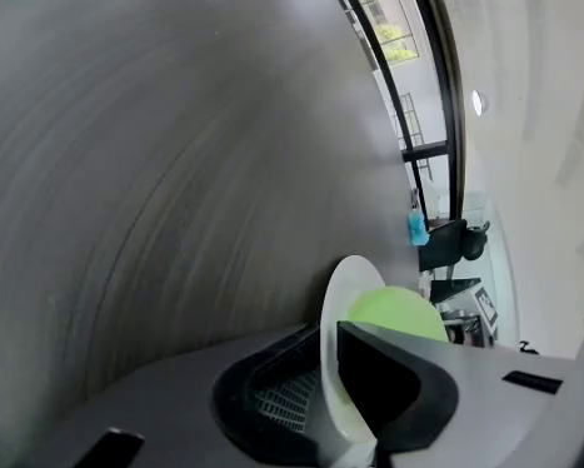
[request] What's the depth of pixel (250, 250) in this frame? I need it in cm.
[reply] I'd estimate 8.2cm.
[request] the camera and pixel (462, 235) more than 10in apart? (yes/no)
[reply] Yes
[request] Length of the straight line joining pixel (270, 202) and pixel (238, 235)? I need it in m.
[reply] roughly 0.025m
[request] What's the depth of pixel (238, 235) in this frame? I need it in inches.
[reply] Somewhere near 3.1in.
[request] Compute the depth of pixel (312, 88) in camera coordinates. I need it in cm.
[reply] Pixel (312, 88) sits about 13.6cm away.
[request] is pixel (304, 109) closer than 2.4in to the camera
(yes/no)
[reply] No
